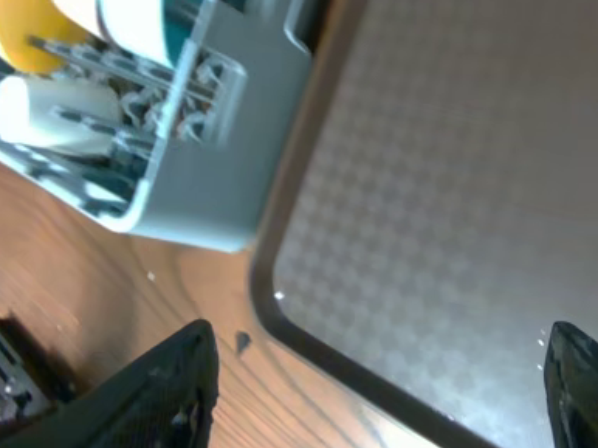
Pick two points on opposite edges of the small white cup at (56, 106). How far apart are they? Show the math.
Physical size ≈ 6.1 cm
Edge pixels: (53, 149), (58, 81)
Size in pixels = √((58 − 53)² + (149 − 81)²) = 68 px
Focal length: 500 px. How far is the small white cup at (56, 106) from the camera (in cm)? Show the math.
Depth = focal length × physical size / size in pixels = 500 × 6.1 / 68 = 44.9 cm
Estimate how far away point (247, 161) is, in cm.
37.5
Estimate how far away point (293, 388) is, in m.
0.350
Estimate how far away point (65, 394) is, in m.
0.476
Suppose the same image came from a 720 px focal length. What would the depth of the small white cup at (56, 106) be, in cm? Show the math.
Depth = focal length × physical size / size in pixels = 720 × 6.1 / 68 = 64.6 cm
